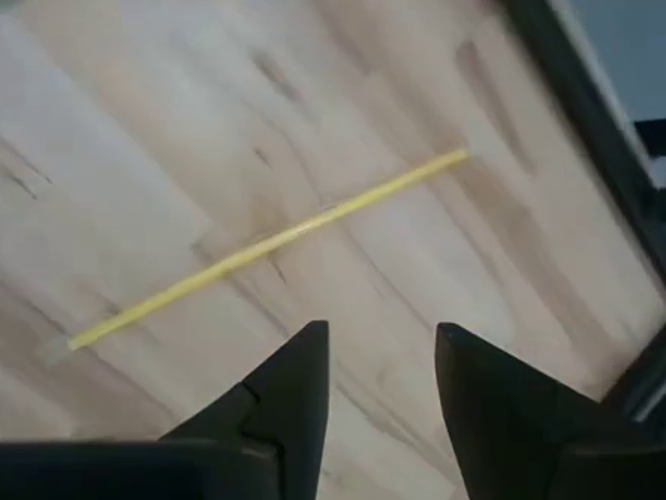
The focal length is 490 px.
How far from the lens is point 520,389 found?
0.07 meters

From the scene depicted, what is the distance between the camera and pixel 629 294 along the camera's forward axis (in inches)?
15.38

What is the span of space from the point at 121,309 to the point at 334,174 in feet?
0.47

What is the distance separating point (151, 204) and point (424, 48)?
0.19 metres

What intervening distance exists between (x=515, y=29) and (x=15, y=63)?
290 millimetres

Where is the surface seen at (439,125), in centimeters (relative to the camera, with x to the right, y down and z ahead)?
(6.8, -8.0, 31.3)

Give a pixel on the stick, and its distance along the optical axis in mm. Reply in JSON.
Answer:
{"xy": [262, 249], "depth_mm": 287}

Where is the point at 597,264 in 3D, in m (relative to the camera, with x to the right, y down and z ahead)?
(0.204, 0.011, 0.375)

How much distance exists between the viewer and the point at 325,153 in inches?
11.45

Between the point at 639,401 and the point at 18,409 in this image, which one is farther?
the point at 639,401

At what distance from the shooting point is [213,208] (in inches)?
10.80

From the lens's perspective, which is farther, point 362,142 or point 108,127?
point 362,142

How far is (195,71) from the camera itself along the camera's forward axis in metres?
0.26

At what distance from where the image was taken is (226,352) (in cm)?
28.9

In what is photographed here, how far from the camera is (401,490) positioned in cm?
34.5

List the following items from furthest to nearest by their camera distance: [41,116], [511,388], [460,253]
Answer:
[460,253], [41,116], [511,388]

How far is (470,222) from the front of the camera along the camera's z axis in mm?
332

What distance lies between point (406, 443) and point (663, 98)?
1605 millimetres
